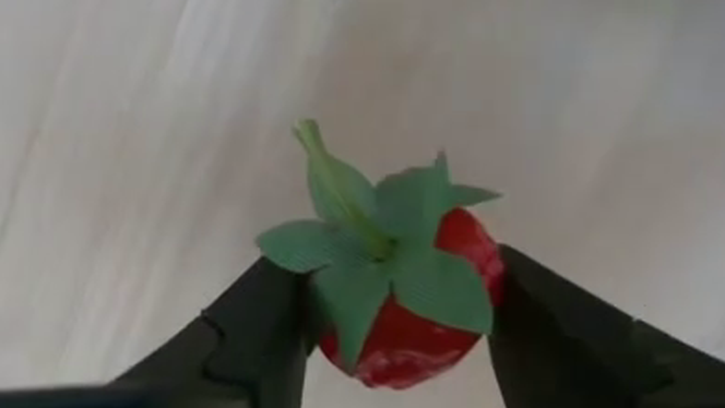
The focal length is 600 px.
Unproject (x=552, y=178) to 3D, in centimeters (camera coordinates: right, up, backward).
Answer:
(3.9, 0.5, -12.4)

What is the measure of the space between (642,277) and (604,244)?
12mm

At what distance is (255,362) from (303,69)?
0.216 feet

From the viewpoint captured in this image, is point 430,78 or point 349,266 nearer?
point 349,266

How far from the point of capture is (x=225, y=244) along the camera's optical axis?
0.123 metres

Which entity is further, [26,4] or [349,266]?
[26,4]

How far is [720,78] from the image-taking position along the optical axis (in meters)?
0.122

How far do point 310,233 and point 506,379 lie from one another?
0.124 feet

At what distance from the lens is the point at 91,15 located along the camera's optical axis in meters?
0.109

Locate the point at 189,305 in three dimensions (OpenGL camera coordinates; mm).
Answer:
(-36, -21, -126)

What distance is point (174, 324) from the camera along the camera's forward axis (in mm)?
126

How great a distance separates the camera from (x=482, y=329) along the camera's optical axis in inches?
3.26

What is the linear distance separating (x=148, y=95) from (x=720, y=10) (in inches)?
4.52

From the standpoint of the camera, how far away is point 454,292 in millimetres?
83

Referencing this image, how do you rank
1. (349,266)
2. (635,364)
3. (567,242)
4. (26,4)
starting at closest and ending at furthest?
(635,364) < (349,266) < (26,4) < (567,242)

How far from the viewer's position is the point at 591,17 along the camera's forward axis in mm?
116

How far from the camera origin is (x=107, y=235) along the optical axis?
0.120 metres
